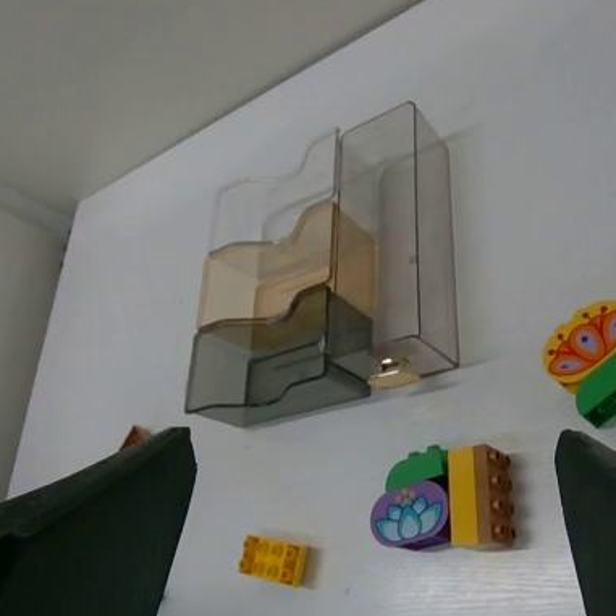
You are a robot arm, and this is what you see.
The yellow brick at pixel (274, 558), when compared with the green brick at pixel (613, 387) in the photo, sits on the left.
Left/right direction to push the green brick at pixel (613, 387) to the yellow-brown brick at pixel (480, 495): left.
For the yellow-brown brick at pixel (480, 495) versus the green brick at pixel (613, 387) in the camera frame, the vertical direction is down.
